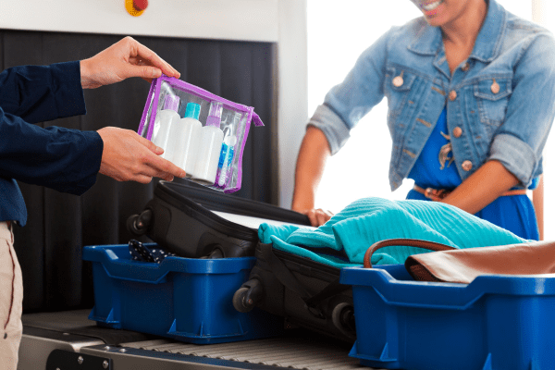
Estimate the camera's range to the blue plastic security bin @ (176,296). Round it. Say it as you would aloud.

One hundred sixty-eight centimetres

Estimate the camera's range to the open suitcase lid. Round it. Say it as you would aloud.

Two hundred two centimetres

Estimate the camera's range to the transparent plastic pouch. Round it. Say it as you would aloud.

One hundred sixty-four centimetres

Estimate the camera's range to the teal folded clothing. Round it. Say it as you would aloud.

One hundred fifty-one centimetres

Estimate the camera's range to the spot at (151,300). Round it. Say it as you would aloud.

One hundred seventy-four centimetres

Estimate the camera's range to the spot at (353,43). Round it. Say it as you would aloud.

Two hundred fifty centimetres

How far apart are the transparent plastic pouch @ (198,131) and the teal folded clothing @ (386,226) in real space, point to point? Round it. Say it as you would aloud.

Thirty-nine centimetres

